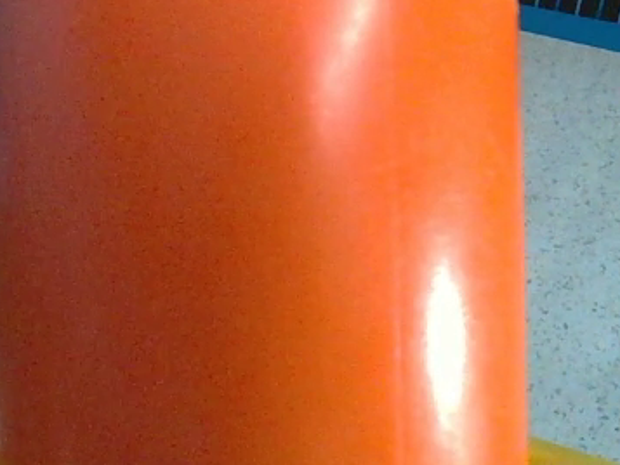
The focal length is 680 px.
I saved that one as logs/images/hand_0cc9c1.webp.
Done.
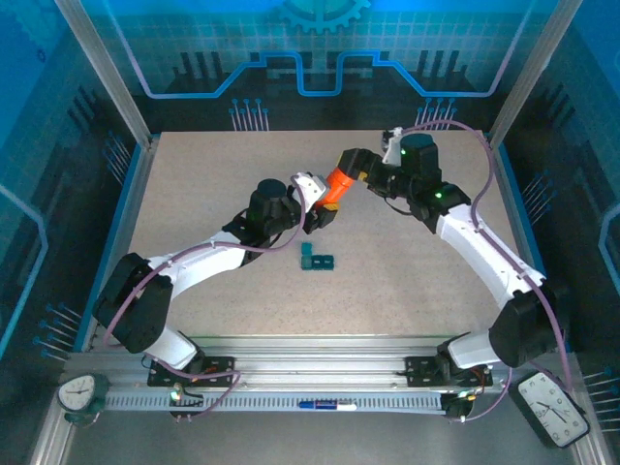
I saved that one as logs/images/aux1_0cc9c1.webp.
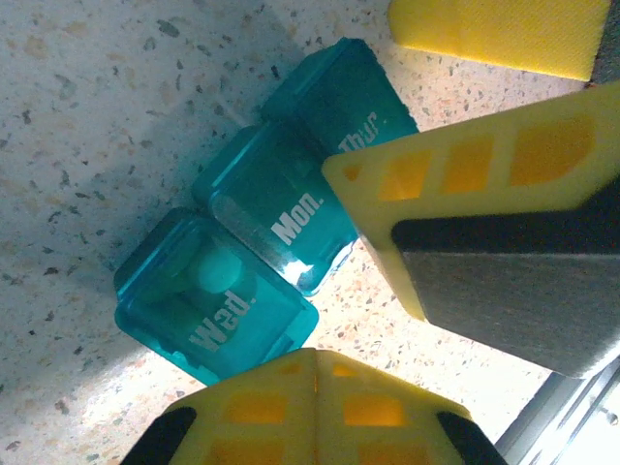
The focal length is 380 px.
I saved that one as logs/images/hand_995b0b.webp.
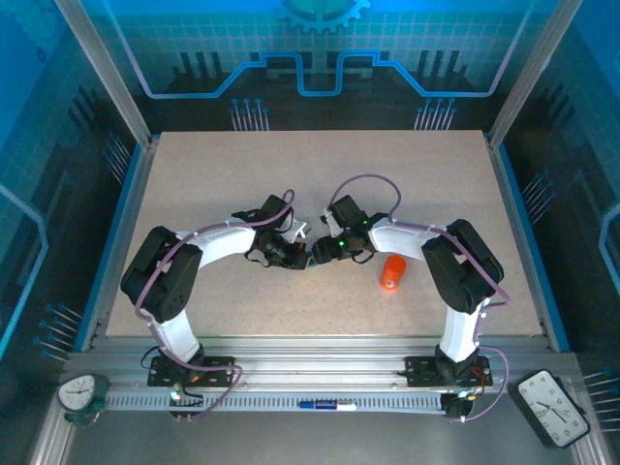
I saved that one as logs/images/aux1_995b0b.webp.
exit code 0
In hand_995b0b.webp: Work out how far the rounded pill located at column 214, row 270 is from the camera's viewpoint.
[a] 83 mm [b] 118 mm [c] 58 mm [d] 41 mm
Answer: [a] 83 mm
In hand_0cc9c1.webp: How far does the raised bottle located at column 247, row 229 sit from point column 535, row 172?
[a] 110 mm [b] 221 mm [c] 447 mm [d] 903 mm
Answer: [c] 447 mm
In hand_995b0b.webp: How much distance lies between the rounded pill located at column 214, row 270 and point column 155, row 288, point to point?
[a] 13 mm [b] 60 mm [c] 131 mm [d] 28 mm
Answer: [a] 13 mm
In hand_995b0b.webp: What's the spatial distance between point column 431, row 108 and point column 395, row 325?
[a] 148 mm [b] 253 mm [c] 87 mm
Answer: [c] 87 mm
